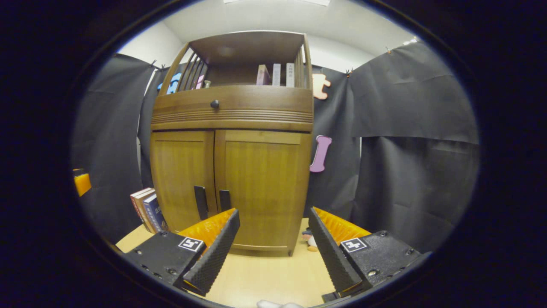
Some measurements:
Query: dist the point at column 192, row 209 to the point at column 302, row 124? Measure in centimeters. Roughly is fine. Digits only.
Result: 48
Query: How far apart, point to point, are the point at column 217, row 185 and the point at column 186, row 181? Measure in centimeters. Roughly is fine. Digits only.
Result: 12
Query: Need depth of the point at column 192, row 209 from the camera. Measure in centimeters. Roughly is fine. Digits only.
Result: 38
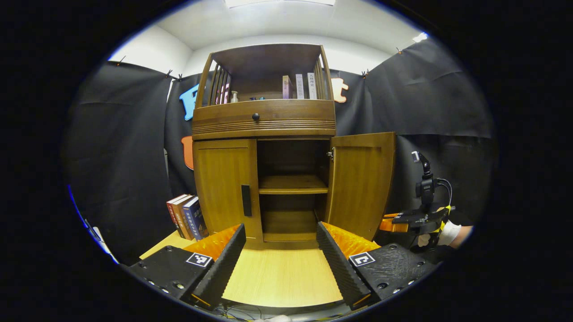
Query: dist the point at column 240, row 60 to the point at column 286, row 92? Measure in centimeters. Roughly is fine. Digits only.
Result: 34
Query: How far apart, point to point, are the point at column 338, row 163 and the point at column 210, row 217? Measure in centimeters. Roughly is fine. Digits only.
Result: 56
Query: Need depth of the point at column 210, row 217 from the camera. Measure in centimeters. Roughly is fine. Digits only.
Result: 51
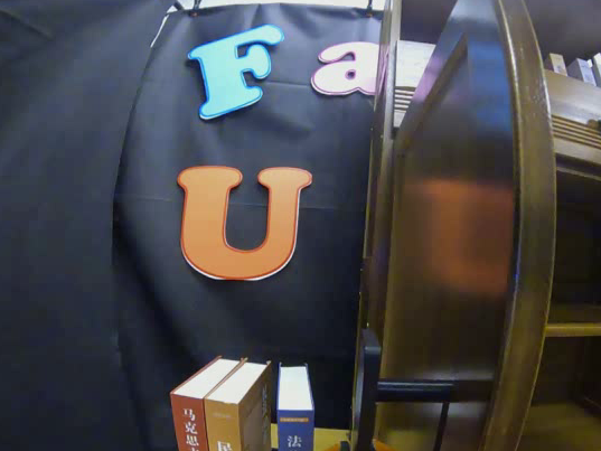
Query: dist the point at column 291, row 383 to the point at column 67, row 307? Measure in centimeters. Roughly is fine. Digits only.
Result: 49
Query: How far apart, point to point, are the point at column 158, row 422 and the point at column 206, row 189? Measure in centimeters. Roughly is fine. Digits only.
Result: 66
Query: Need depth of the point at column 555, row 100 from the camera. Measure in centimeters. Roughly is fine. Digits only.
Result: 32
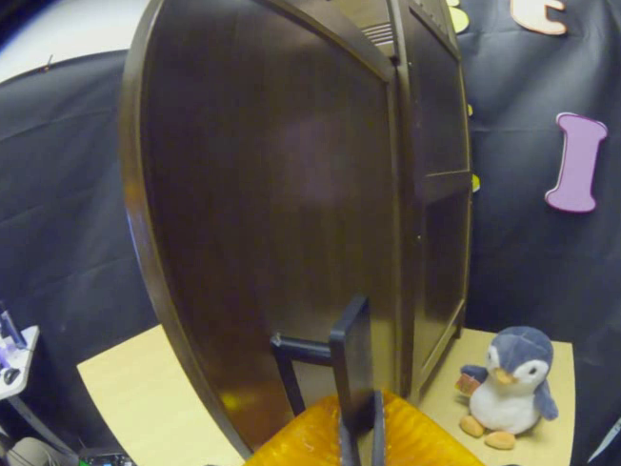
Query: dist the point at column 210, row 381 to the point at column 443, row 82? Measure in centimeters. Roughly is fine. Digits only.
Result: 52
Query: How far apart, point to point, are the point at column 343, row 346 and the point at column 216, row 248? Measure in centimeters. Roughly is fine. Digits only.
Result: 6
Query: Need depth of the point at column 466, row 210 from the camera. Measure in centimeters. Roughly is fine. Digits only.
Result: 54
